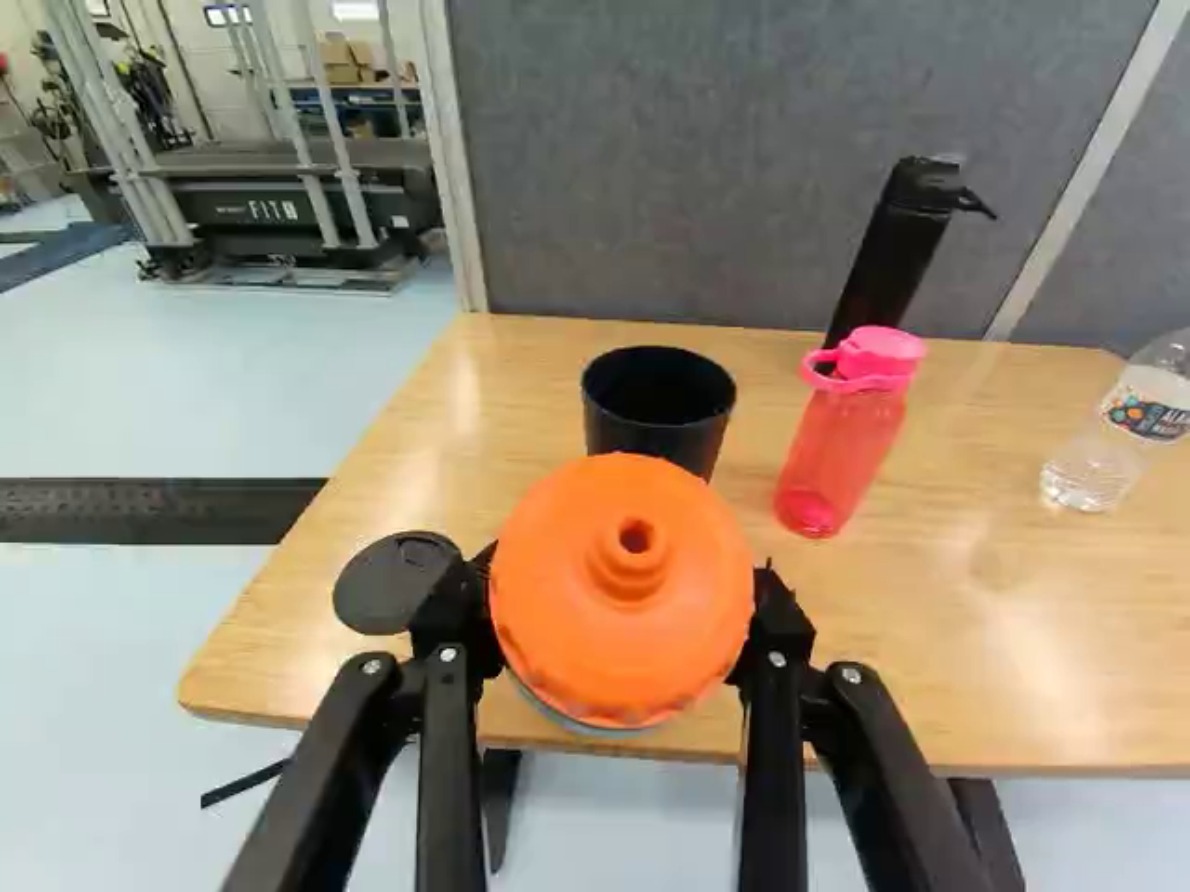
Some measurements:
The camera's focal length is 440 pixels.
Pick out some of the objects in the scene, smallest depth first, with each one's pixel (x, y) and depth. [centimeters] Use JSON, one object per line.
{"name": "pink water bottle", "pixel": [856, 409], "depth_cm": 30.4}
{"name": "black bottle", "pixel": [919, 197], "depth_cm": 43.6}
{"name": "treadmill", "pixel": [242, 203], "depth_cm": 227.7}

